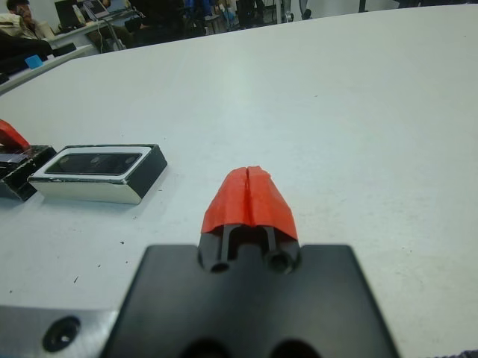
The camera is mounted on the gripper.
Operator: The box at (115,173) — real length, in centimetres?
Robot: about 10.7 cm
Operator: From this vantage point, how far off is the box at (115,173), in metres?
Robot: about 0.163 m
